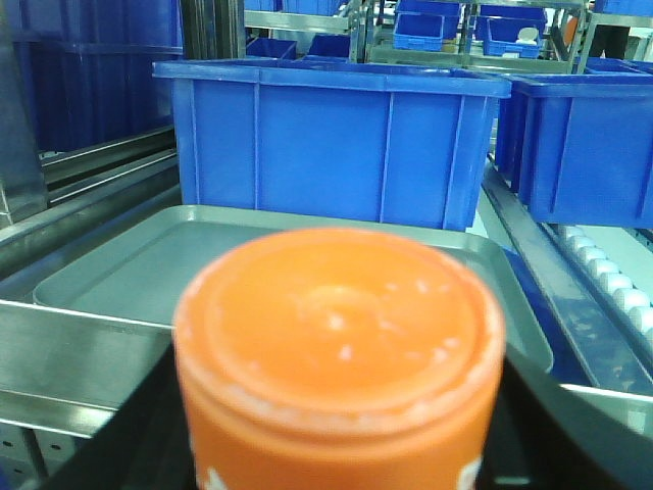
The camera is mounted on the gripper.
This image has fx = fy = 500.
Q: Need to know if the orange capacitor at (337, 326) is further from the camera than the shallow silver tray at (133, 260). Format: JSON
A: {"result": false}
Q: Kindly provide the distance between the shallow silver tray at (133, 260) and the tall blue bin at (327, 142). Answer in millimeters. Format: JSON
A: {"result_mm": 223}
Q: What's the camera depth reading for pixel (339, 190) (millimeters)? Format: JSON
A: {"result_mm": 545}
Q: I'd like to know the distance between the orange capacitor at (337, 326) and pixel (408, 253). Answer in millimeters. Format: JSON
A: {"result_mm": 25}
Q: How much distance separates the camera from pixel (202, 470) (millimeters)? Format: JSON
A: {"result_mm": 79}
Q: From where this photo was taken, how far away is the tall blue bin at (327, 142) (millimeters)? Format: JSON
A: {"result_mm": 527}
Q: For this image, determine the depth of pixel (204, 193). Answer in millimeters. Format: JSON
A: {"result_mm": 566}
